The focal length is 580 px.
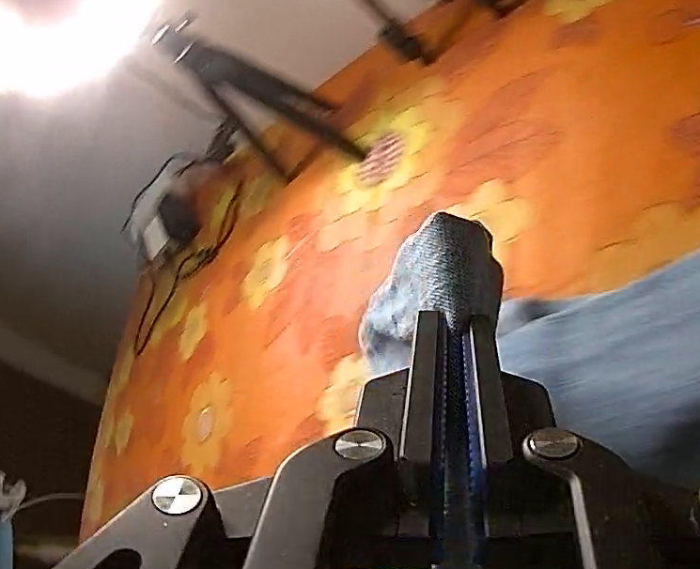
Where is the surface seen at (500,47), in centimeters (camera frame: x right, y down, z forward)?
(11.7, -18.7, 42.3)

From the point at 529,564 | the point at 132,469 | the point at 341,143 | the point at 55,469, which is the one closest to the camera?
the point at 529,564

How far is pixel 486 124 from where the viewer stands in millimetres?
397

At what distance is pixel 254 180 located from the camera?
677 millimetres

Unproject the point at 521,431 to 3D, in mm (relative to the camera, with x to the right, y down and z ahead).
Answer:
(25, 23, 84)

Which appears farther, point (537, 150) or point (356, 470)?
point (537, 150)

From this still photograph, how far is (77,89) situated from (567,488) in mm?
743

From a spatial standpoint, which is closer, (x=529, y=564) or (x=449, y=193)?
(x=529, y=564)

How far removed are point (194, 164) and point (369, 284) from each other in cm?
43.6

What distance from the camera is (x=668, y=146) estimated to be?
10.64 inches

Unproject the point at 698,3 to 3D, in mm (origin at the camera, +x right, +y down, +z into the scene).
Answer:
(215, -171, 285)

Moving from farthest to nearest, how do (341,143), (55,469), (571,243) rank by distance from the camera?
1. (55,469)
2. (341,143)
3. (571,243)

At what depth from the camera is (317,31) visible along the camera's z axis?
58.4cm

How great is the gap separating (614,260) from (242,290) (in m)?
0.385

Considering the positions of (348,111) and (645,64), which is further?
(348,111)

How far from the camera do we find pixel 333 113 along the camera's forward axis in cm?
59.1

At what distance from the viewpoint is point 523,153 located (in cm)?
35.5

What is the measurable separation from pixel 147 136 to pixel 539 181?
0.557 m

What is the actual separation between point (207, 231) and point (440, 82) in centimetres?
38.6

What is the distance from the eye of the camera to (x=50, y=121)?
70.5cm

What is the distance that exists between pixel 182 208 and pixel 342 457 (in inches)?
29.43

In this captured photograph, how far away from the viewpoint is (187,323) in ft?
2.177

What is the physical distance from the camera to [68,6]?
42.7 centimetres
